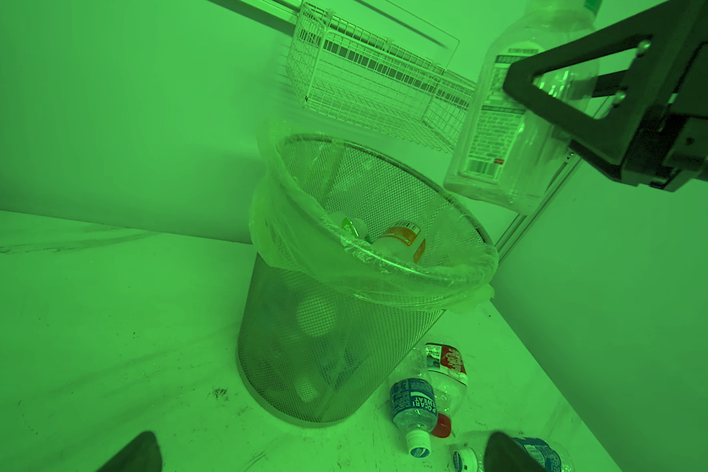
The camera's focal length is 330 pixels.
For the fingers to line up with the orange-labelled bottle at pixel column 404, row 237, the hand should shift 0.096 meters right.
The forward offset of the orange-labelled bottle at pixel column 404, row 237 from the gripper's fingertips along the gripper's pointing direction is 0.318 meters.
